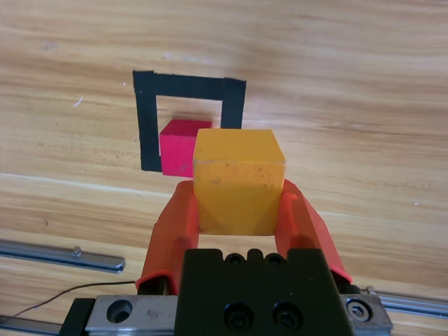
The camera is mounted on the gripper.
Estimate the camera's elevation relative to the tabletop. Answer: ~9.8 in
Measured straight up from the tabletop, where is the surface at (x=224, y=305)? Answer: ~8.1 in
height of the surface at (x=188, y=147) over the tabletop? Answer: ~1.7 in
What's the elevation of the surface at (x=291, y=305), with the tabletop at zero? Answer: ~8.1 in
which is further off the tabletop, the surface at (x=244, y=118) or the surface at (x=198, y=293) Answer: The surface at (x=198, y=293)
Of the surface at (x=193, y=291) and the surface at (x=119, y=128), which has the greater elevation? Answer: The surface at (x=193, y=291)
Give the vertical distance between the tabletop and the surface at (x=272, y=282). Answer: ~7.8 in
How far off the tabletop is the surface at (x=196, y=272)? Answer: ~7.8 in
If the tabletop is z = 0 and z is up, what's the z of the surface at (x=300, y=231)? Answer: ~6.6 in
